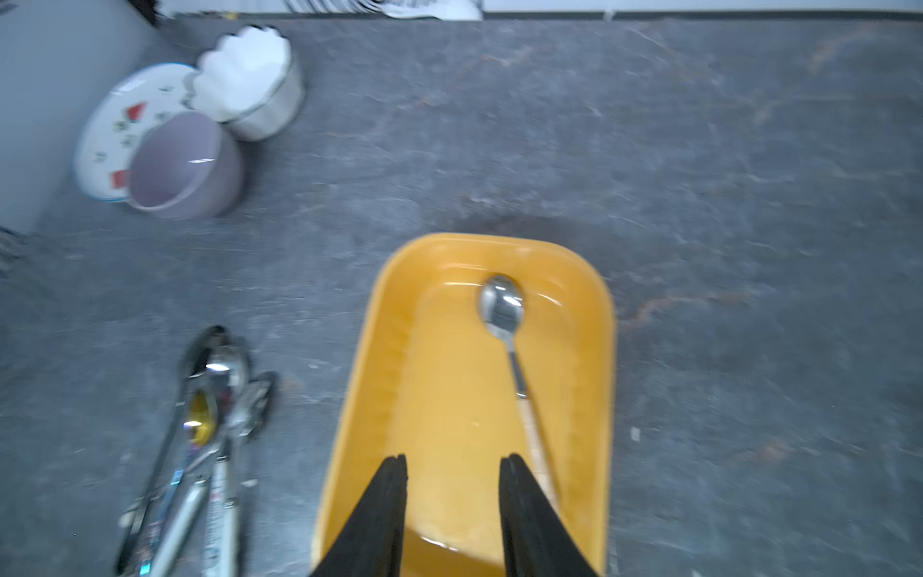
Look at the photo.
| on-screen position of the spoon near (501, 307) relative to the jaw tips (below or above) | above |
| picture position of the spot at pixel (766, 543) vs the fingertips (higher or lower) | lower |
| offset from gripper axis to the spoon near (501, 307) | right by 4 cm, down by 4 cm |
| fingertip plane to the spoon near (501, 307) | 17 cm |
